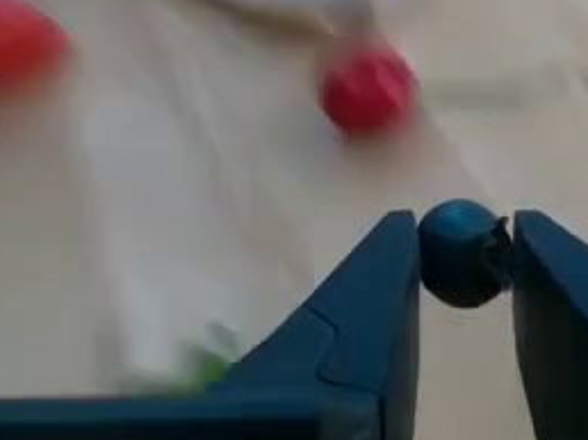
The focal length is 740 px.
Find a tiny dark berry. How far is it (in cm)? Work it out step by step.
Pixel: (459, 254)
Edges: (463, 199), (468, 308)
Span in the image = sqrt((468 - 463)**2 + (308 - 199)**2) = 109 px
Physical span ~ 1.6 cm
Distance = focal length * physical span / span in the image = 740 * 1.6 / 109 = 10.9 cm
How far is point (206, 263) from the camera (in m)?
0.174
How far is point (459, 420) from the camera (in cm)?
15.1
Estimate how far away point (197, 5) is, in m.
0.233
